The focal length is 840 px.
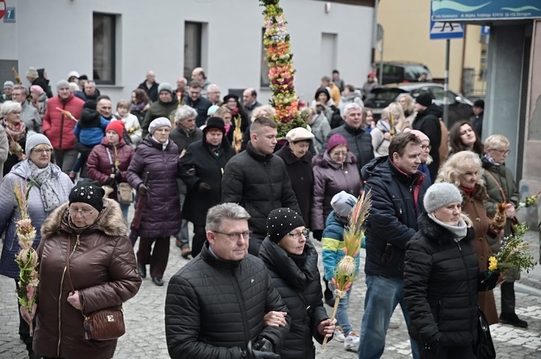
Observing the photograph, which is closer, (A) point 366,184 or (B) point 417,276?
(B) point 417,276

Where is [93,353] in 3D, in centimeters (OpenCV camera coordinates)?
(-120, 118, 572)

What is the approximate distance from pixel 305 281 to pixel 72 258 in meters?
1.58

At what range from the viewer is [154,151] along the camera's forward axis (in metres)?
9.90

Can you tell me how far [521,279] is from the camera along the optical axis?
10570 mm

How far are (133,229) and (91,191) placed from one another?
445cm

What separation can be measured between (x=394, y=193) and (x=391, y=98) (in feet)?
64.4

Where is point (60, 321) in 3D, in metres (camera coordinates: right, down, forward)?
(-1.41, 0.96, 5.66)

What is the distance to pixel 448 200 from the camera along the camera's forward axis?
227 inches

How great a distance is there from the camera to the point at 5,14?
38.0 ft

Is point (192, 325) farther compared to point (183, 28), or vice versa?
point (183, 28)

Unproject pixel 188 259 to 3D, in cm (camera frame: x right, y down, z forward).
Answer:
(-111, 108, 1137)

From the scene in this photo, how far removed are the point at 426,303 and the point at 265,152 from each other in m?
2.83

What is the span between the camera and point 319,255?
11711 millimetres

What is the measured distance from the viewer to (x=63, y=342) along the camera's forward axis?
18.6 ft

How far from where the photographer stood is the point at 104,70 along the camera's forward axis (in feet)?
77.1

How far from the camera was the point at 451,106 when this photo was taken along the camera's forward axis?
2762cm

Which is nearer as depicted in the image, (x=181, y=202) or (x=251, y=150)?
(x=251, y=150)

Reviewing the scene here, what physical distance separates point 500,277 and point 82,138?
7.68 meters

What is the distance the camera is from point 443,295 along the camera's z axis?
5.79 m

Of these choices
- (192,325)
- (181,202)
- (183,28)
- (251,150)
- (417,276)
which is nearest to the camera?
(192,325)

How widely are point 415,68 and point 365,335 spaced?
29.9 meters

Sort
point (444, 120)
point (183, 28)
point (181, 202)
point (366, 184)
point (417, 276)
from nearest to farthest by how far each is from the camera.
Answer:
point (417, 276)
point (366, 184)
point (181, 202)
point (444, 120)
point (183, 28)
